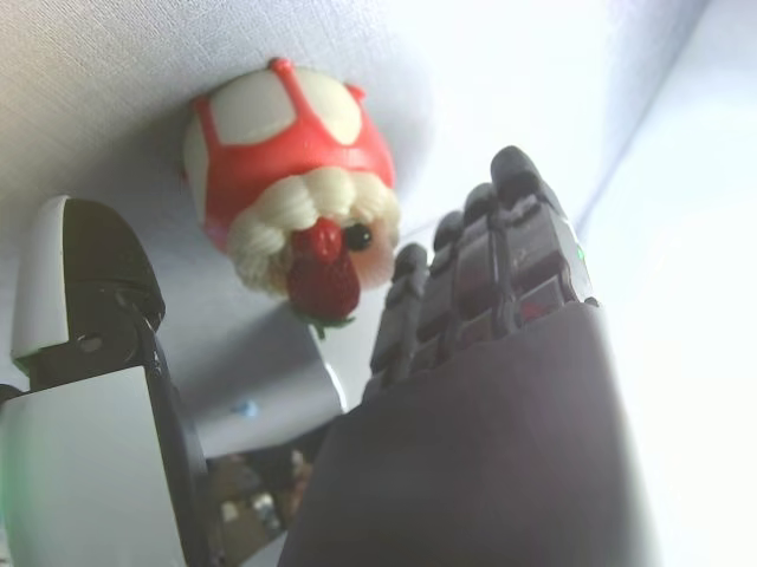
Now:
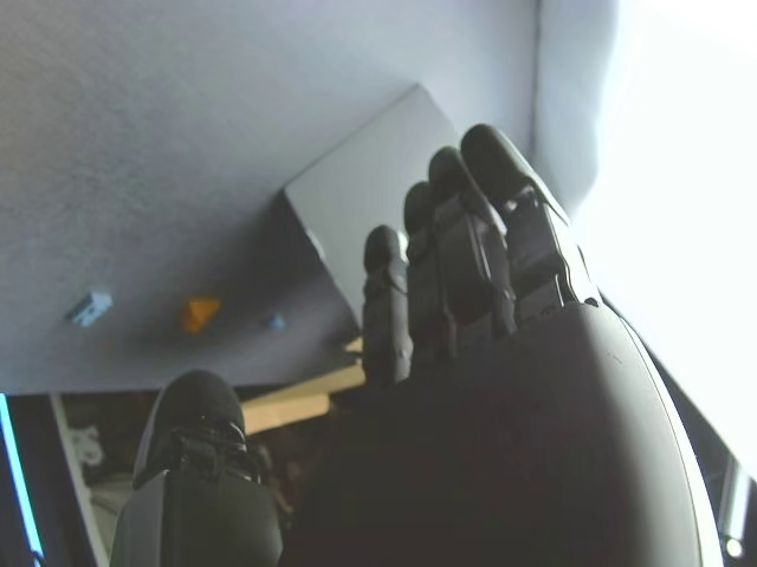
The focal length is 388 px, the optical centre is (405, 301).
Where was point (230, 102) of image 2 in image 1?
hidden
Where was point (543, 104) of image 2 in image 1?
[601, 215]
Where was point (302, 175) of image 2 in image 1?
hidden
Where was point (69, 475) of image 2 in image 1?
out of view
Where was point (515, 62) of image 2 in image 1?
[592, 174]
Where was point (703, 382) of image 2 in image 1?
[718, 523]
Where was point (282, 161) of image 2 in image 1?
hidden
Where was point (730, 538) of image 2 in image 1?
out of view
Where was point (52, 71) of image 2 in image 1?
out of view
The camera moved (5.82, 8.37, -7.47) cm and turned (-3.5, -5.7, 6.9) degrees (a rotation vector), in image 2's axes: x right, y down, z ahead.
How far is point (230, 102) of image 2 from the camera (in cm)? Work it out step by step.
In image 1: hidden, so can't triangulate
Estimated depth ≈ 24.6 cm
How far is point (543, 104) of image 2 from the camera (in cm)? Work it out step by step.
In image 1: (601, 215)
Lens distortion: small
Corrected for the turn = (601, 215) rotated by (3.5, 5.7, -6.9) degrees = (642, 157)
Shift in x = 642 − 543 = 99 px
Pixels from centre = 642 − 405 = 237 px
Depth = (focal length × move right − pixels from centre × move ahead) ÷ shift = (388 × 5.82 − 237 × (-7.47)) ÷ 99 = (2258.16 − (-1770.39)) ÷ 99 = 4028.55 ÷ 99 = 40.7 cm
